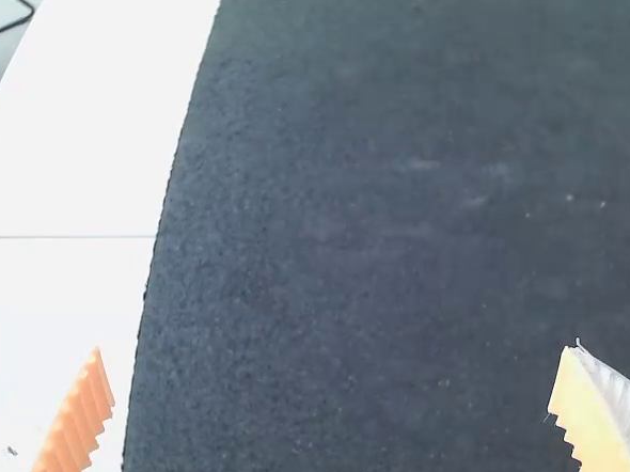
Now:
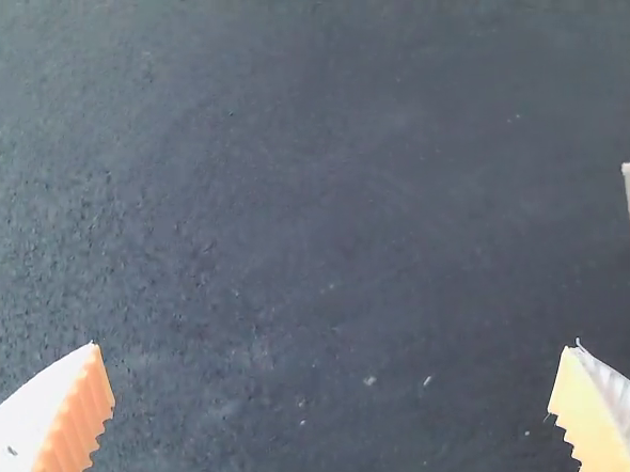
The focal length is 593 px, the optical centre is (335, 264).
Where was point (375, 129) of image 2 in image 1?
[568, 67]
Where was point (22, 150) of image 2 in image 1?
[316, 33]
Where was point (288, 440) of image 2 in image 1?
[516, 226]
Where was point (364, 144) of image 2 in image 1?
[562, 73]
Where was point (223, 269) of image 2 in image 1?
[477, 122]
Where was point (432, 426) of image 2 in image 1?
[605, 233]
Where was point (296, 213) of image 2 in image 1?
[523, 100]
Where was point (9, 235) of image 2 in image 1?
[305, 81]
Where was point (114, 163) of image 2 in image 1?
[397, 52]
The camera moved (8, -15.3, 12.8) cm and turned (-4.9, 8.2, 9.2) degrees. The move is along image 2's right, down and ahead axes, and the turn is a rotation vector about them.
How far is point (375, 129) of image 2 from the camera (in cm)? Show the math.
Same point in image 1: (568, 67)
Lens distortion: too large to triangulate
Depth ≈ 30.7 cm
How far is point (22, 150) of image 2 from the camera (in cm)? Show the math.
Same point in image 1: (316, 33)
Lens distortion: too large to triangulate
Depth ≈ 31.2 cm
